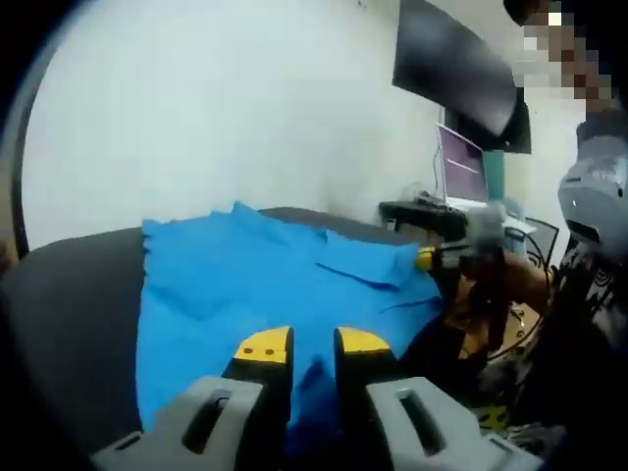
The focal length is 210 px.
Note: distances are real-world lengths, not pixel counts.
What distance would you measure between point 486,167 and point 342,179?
0.726m

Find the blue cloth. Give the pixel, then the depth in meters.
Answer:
[245, 285], 0.247 meters

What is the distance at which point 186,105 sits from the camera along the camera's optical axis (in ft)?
1.601

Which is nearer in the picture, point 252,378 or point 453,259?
point 252,378

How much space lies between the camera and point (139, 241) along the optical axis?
0.358 m

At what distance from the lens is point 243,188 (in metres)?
0.734

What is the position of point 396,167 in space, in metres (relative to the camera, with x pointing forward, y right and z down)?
(1.398, 0.581, -0.503)

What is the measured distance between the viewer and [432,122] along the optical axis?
5.518 ft

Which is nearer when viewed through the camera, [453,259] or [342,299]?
[342,299]

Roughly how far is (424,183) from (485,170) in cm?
124.4

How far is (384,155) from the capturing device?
1.259 metres

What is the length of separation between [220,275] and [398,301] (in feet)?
0.779

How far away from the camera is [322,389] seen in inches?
4.84

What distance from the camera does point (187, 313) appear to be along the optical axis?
17.2 cm

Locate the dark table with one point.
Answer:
(69,304)

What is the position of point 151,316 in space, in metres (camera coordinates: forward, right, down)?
(0.146, -0.167, 0.081)

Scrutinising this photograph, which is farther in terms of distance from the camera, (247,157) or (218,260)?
(247,157)

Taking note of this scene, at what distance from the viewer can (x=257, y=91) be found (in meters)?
0.638

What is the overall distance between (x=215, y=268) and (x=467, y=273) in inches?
15.70
